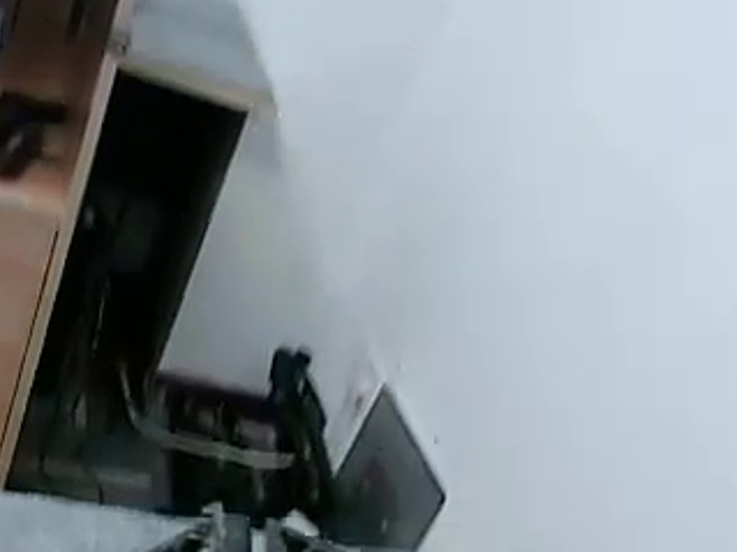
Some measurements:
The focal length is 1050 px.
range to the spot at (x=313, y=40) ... 171.4 cm
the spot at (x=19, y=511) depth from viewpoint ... 66.1 cm
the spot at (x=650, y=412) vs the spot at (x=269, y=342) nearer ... the spot at (x=650, y=412)
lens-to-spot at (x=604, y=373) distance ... 115.3 cm
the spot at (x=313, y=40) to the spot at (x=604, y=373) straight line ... 81.6 cm
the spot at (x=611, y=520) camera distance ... 108.8 cm
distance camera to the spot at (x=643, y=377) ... 109.2 cm
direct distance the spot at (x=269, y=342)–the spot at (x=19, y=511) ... 125.7 cm
